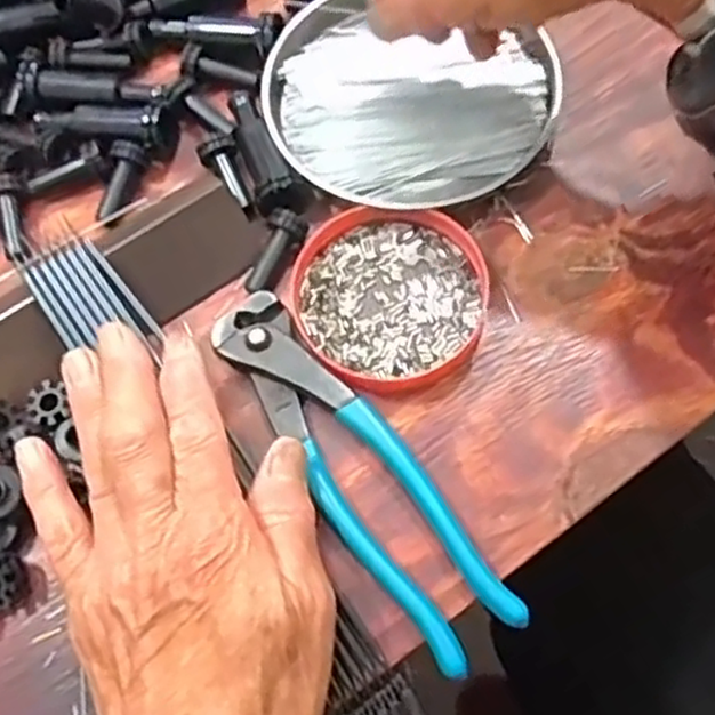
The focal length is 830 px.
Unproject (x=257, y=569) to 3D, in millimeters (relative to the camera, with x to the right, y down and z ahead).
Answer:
(-32, 68, 270)

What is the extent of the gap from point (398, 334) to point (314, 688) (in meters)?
0.140

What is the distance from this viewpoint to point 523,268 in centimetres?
35.5

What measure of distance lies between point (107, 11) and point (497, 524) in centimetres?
30.3

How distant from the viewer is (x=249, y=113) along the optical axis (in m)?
0.384

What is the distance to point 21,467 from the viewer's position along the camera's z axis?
0.311 meters

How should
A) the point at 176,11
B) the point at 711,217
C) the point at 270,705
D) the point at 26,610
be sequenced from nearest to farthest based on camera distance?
1. the point at 270,705
2. the point at 26,610
3. the point at 711,217
4. the point at 176,11

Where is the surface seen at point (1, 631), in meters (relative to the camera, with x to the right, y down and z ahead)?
(-0.133, 0.102, 0.318)

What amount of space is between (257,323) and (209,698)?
144mm

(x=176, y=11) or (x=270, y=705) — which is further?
(x=176, y=11)

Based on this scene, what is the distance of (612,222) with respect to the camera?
0.357m

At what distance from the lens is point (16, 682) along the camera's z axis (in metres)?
0.311

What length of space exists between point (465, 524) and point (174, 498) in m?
0.109

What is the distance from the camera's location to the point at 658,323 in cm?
34.0

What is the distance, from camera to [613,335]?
33.8 cm

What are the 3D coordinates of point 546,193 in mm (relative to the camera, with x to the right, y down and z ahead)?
(85, -74, 367)

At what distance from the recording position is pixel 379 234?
361 mm

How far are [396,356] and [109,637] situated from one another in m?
0.147

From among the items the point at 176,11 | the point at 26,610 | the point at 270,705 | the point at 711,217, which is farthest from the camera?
the point at 176,11

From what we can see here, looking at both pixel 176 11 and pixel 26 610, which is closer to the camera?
pixel 26 610

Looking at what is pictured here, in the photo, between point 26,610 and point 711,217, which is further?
point 711,217

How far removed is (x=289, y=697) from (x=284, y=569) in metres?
0.039

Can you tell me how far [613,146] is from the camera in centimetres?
37.5
